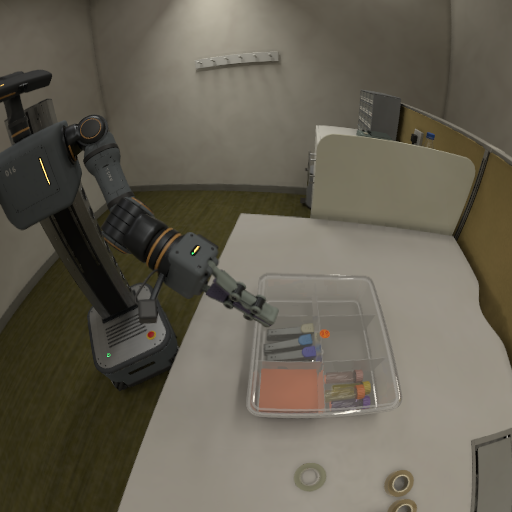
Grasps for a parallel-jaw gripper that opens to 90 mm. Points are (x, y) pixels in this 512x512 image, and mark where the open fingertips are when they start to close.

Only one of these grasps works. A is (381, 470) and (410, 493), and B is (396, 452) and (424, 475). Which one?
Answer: A

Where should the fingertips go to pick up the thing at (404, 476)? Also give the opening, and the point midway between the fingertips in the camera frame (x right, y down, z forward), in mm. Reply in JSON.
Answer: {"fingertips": [[392, 498], [399, 463]], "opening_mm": 58, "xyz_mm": [202, 324, 205]}

